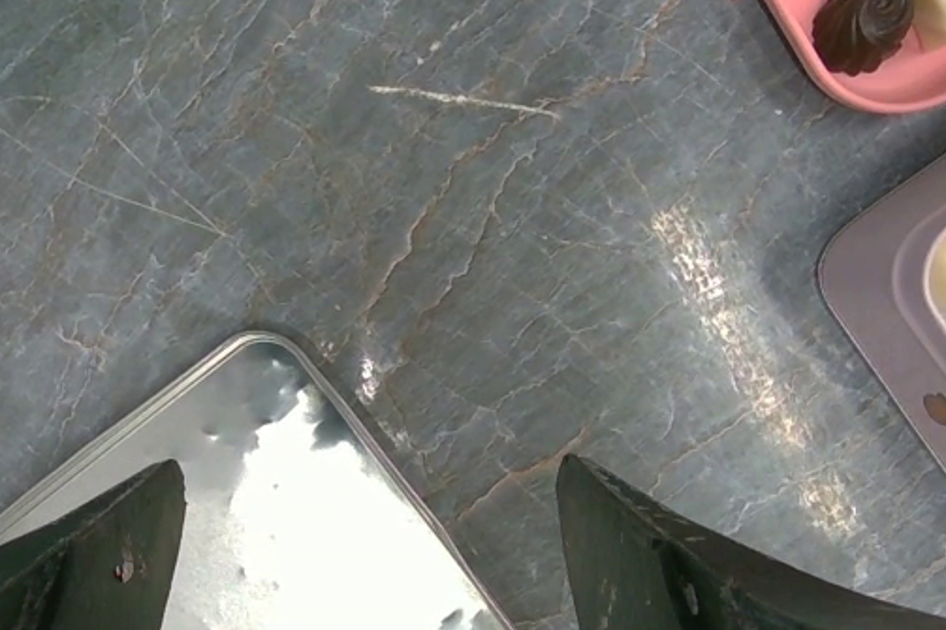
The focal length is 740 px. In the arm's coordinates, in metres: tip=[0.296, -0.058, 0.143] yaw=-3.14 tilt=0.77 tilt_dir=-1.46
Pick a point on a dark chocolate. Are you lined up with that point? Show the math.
Dark chocolate: at (862, 25)
Where the gripper would land if lowered vertically: (410, 391)
Error right in the image ≈ 0.144 m
Error up in the image ≈ 0.122 m
Image right, in the arm's axes = (cos(yaw), sin(yaw)) = (cos(-3.14), sin(-3.14)) = (-1.000, -0.002)
Image up, in the arm's axes = (-sin(yaw), cos(yaw)) = (0.002, -1.000)
Move = error right · image right + error up · image up = 0.144 · (-1.000, -0.002) + 0.122 · (0.002, -1.000) = (-0.144, -0.122) m
Goal = tip + move = (0.296, -0.058) + (-0.144, -0.122) = (0.152, -0.180) m
Distance to move = √((-0.144)² + (-0.122)²) = 0.189 m
Lined up (within 0.02 m)? 0.189 ≥ 0.02, so no
